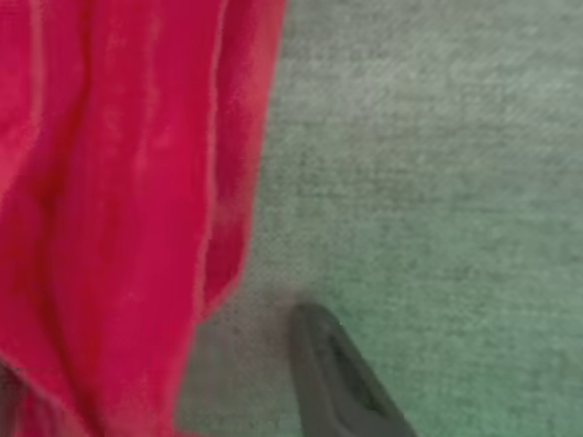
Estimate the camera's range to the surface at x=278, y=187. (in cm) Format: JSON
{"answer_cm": 9.3}
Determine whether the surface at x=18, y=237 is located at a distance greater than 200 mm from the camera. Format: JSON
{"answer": false}
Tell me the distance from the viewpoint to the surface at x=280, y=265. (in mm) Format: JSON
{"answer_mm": 94}
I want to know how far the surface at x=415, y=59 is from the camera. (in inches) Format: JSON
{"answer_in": 3.6}
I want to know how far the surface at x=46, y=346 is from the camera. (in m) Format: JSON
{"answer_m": 0.087}
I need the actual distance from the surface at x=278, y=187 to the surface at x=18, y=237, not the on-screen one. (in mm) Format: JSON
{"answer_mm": 37}
